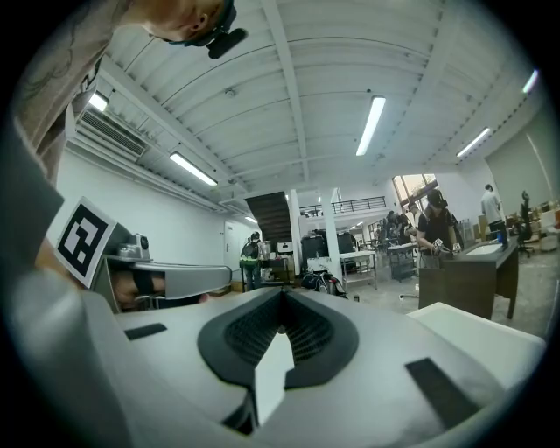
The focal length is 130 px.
Operator: Identify whichever of point x=390, y=274 and point x=243, y=102 lies farther from the camera.
Robot: point x=390, y=274
Operator: Of point x=264, y=148 and point x=187, y=122, which lies nearer to the camera?
Robot: point x=187, y=122
Operator: What depth would a depth sensor at the camera report for point x=380, y=123 (centimeters)? A rough figure will do. Leave out the unit.
Robot: 163
Operator: Quick one: depth of point x=388, y=266 (centimeters)? A rough figure will do. Leave out the unit.
Robot: 278
Operator: Are the camera and point x=320, y=241 separated by more than 100 centimeters? Write 1 for yes and 0 for no.
Robot: 1
Operator: how far away is point x=320, y=241 from point x=380, y=123
Measure in centimeters. A rough figure will do. Leave out the unit.
Robot: 276
